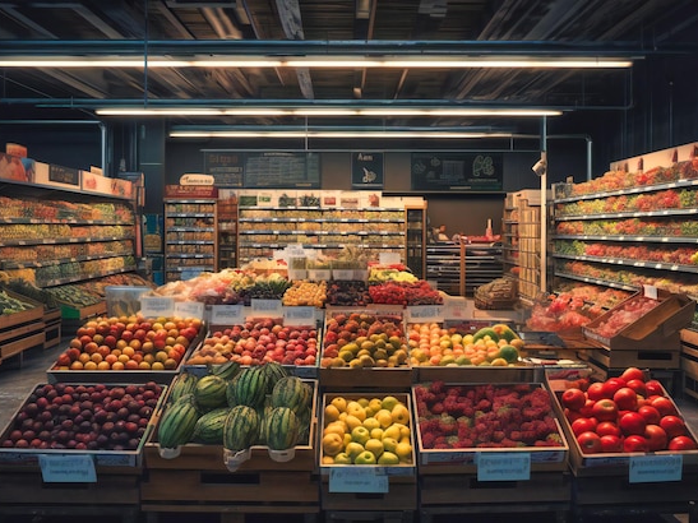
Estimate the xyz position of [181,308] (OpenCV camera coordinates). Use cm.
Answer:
(-123, 34, 479)

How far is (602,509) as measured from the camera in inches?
121

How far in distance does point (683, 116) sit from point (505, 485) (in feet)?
28.6

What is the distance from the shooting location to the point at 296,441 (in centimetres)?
311

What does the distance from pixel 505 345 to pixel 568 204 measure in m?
7.98

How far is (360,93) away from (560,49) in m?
5.42

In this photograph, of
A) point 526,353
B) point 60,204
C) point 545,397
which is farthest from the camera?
point 60,204

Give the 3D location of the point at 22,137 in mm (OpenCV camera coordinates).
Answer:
(-7405, -2820, 14658)

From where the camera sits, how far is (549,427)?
3173 millimetres

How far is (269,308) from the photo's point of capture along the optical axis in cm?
499

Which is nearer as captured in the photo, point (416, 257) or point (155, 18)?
point (155, 18)

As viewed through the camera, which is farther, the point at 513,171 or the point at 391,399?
the point at 513,171

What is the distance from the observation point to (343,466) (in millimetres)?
2965

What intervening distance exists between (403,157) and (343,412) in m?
12.5

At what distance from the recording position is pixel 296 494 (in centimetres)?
305

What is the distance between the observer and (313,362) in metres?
3.93

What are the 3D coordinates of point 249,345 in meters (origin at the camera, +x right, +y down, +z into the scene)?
(-0.64, 0.53, 4.16)

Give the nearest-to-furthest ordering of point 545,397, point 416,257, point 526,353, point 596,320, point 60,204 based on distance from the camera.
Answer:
point 545,397
point 526,353
point 596,320
point 60,204
point 416,257

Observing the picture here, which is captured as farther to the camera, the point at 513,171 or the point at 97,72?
the point at 513,171

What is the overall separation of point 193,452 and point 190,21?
6.77 meters

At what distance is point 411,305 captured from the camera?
17.9 feet

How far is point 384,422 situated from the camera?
3.31 m

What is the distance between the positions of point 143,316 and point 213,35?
539 centimetres
